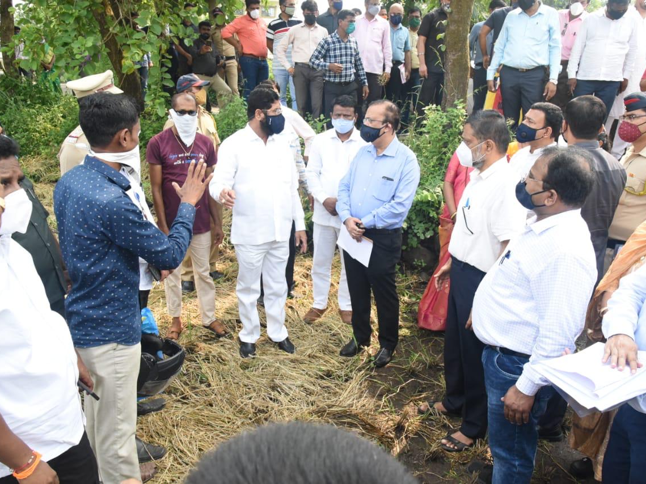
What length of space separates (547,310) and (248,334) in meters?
2.65

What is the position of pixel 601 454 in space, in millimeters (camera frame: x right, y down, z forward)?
(1598, 1219, 2983)

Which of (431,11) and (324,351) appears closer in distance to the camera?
(324,351)

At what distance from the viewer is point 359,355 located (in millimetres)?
4363

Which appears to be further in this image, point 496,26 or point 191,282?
point 496,26

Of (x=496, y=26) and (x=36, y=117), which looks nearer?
(x=496, y=26)

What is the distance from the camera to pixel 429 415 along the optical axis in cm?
368

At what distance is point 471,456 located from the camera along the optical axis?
327 cm

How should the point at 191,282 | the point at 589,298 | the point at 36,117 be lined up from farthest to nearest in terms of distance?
the point at 36,117, the point at 191,282, the point at 589,298

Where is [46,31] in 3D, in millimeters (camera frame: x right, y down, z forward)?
(-3362, -2561, 6433)

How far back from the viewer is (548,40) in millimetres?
6155

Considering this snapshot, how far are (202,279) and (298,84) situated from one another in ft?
14.3

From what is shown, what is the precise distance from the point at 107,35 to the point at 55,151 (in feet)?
10.9

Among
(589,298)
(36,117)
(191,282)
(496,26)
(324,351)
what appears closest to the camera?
(589,298)

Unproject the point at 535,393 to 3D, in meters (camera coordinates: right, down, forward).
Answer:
(0.94, 0.67, 2.31)

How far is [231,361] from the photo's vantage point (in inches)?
166

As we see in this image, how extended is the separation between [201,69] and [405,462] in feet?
24.5

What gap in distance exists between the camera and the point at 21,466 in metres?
1.57

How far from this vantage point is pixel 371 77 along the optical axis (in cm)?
838

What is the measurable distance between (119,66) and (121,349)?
6.83 metres

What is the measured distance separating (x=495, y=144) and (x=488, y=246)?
0.65 meters

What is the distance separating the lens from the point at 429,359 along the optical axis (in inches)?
168

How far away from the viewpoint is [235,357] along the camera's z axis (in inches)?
168
